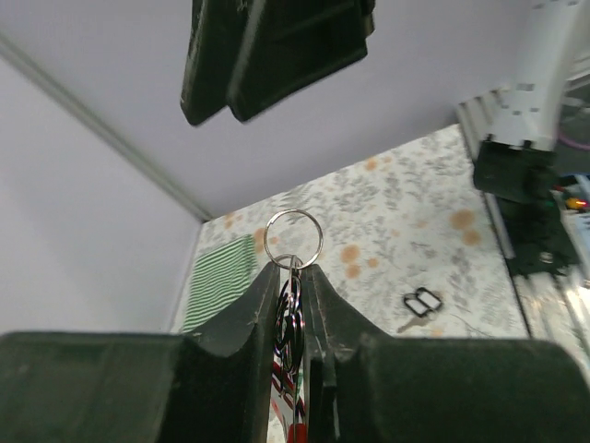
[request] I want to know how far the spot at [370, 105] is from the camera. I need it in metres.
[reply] ~0.763 m
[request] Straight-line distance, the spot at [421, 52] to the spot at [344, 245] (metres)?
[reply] ~0.395 m
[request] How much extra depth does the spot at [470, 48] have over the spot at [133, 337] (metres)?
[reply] ~0.626 m
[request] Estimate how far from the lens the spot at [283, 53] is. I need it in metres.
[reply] ~0.153 m
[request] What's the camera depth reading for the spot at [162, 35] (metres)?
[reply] ~0.682 m
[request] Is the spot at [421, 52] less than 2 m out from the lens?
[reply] yes
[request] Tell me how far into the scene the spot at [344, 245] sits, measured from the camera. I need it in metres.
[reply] ~0.693 m
